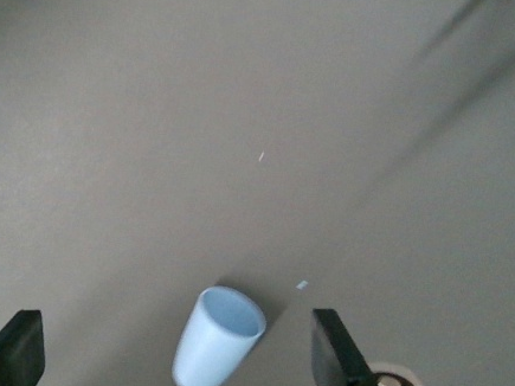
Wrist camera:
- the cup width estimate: 7.0 cm
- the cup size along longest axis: 12.8 cm
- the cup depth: 51.3 cm
